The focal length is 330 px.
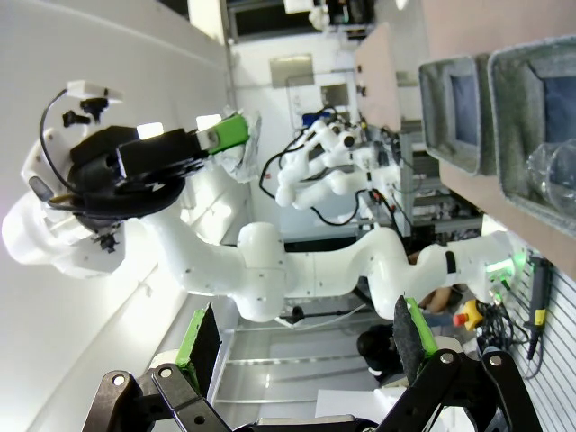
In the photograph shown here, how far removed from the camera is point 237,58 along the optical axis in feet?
17.719

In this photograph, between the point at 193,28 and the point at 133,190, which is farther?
the point at 193,28

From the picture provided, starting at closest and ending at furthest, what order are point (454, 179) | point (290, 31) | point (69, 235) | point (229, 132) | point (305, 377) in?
point (229, 132), point (69, 235), point (454, 179), point (305, 377), point (290, 31)

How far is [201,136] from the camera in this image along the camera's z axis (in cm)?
25.8

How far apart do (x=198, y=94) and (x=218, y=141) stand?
13.568 ft

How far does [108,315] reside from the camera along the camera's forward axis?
6.220 ft

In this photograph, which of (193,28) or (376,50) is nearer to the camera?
(376,50)

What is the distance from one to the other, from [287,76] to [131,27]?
3.546 meters

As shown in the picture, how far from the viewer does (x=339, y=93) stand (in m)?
5.439

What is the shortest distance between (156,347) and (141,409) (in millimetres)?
2595

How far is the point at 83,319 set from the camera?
1651mm

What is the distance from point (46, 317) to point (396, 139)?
6.973ft

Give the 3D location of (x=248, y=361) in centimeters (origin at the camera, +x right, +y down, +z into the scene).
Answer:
(-46.5, 175.1, 395.1)

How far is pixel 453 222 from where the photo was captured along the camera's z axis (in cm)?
187.0

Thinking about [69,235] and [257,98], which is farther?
[257,98]

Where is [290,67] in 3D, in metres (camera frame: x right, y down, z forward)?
(0.088, -2.781, 5.392)

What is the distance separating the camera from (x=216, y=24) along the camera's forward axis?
4.579 meters

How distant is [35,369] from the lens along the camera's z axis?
1.202 meters

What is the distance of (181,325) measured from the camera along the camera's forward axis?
2.803m

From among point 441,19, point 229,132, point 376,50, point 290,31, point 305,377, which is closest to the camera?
point 229,132

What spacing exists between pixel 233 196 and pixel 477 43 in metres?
4.484

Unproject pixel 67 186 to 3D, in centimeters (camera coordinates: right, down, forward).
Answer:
(-20.4, -3.5, 26.0)

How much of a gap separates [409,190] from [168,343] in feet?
7.288
